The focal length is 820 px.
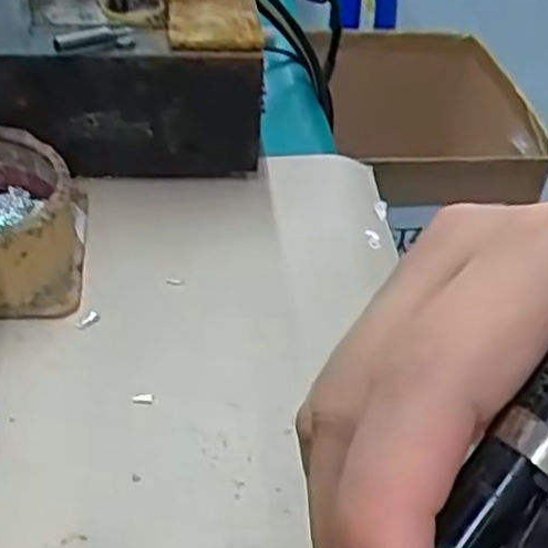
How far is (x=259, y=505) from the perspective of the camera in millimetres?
284

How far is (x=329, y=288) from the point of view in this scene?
38.1 cm

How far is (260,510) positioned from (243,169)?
0.669ft

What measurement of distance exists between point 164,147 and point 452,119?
1.329m

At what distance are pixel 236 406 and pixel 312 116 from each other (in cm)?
24.9

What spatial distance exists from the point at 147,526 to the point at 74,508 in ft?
0.085

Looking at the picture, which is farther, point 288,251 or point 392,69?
point 392,69

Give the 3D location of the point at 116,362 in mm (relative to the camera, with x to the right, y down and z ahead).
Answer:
(-64, 36, 329)

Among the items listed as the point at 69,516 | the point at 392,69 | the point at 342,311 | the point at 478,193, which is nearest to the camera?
the point at 69,516

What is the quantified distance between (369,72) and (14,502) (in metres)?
1.355

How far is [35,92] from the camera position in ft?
1.272

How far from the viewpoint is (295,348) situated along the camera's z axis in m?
0.353

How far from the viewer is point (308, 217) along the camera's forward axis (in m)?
0.418

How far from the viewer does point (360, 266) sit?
1.291 feet

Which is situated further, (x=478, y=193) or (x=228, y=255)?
(x=478, y=193)

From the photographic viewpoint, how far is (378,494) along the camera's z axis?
14.0cm

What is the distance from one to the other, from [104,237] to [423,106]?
1.333 meters

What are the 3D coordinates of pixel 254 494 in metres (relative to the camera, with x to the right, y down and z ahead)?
(-0.007, 0.078, 0.287)

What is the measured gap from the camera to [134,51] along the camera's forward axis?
385mm

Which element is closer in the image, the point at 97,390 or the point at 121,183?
the point at 97,390

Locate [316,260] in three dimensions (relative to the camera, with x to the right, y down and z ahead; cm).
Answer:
(2.0, -0.6, 39.7)

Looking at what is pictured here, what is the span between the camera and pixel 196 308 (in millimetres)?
359

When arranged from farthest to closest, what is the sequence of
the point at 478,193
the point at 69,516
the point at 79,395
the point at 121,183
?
the point at 478,193 > the point at 121,183 > the point at 79,395 > the point at 69,516
